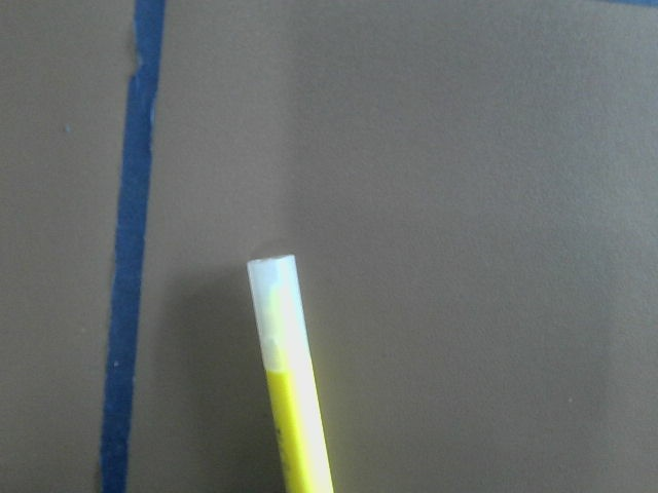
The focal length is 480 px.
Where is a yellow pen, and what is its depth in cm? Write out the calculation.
Pixel: (272, 276)
Opposite edges: (268, 380), (312, 373)
Apparent size = √((312 − 268)² + (380 − 373)²) = 45 px
Actual size ≈ 1.4 cm
Distance = focal length × actual size ÷ apparent size = 480 × 1.4 ÷ 45 = 14.9 cm
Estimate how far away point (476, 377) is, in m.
0.17
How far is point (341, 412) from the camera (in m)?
0.17
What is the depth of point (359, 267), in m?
0.16
